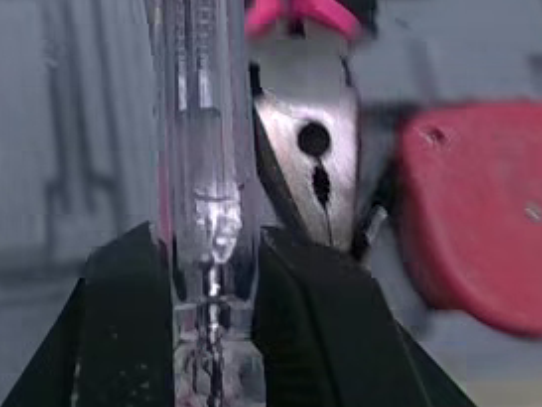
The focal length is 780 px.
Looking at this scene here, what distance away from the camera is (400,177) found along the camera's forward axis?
197 millimetres

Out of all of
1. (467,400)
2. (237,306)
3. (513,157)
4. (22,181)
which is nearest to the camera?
(467,400)

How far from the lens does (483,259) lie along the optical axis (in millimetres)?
193

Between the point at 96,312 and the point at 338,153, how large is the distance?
0.408 ft

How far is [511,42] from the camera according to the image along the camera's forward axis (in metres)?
0.226

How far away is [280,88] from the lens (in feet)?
0.625

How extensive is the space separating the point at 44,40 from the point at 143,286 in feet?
0.401

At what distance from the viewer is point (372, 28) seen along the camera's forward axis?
8.03 inches

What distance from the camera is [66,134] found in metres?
0.177

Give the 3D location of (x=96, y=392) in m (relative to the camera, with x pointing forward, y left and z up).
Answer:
(0.063, 0.015, -0.016)

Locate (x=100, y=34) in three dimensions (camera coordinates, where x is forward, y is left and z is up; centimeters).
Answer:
(18.4, 4.1, 4.1)

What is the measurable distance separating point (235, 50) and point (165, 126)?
1.4 centimetres

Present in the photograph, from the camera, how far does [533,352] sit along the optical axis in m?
0.188

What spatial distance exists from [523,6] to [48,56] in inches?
5.34

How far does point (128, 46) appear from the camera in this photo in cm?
18.2

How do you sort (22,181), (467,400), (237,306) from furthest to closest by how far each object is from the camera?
(22,181)
(237,306)
(467,400)

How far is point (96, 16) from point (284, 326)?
0.127 metres

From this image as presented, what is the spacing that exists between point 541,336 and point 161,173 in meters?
0.123

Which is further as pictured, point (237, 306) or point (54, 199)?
point (54, 199)

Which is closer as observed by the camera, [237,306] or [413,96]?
[237,306]

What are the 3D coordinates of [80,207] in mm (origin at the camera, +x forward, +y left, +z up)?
(174, 44, -1)

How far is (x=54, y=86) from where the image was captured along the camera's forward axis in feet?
0.591

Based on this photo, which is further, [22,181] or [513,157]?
[513,157]
